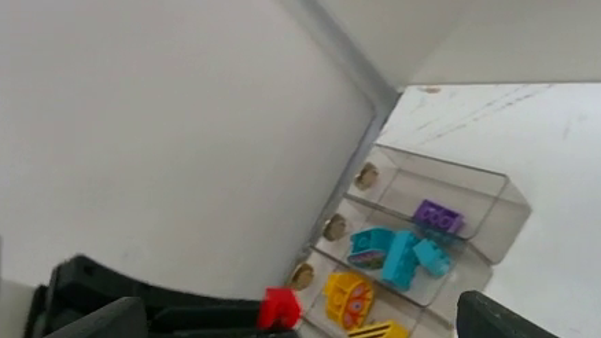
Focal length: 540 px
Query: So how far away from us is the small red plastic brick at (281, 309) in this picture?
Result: 313 mm
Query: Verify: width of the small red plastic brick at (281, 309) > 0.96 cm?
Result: Yes
